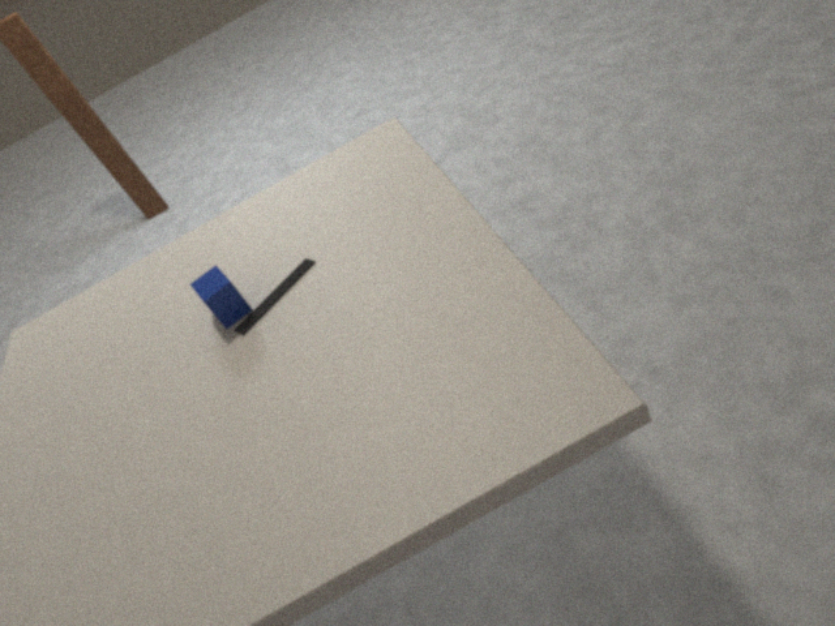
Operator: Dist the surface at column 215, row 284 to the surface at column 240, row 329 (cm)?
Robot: 7.1 centimetres
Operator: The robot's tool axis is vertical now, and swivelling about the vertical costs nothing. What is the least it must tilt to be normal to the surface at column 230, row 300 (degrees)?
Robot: 90 deg
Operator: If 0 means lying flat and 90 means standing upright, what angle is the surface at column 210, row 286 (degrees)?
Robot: 1 deg
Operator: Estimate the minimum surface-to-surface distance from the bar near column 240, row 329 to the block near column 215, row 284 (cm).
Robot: 0.6 centimetres
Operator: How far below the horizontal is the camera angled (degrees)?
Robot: 39 deg
